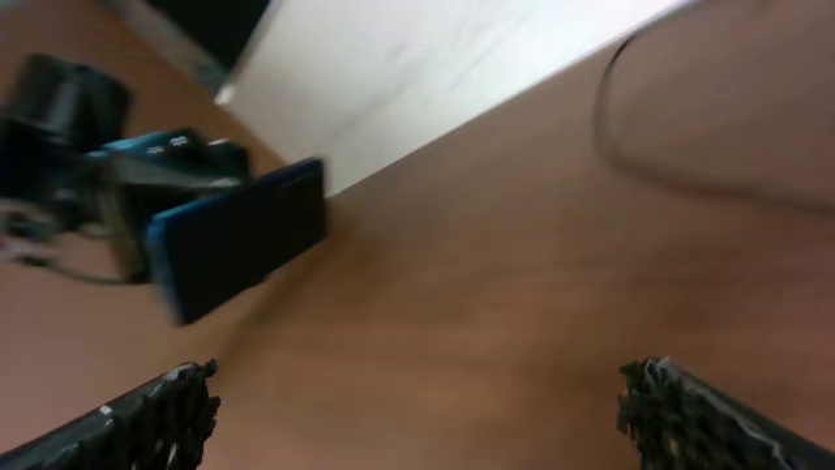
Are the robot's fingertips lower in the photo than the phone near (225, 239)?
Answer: Yes.
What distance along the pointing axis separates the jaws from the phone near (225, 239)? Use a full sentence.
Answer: Looking down the gripper's axis, the fingertips are behind the phone near (225, 239) by 6.9 inches.
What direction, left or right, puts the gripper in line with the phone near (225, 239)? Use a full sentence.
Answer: With the gripper as reference, the phone near (225, 239) sits to the left.
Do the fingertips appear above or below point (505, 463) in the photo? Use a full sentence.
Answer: The fingertips appear above point (505, 463) in the photo.
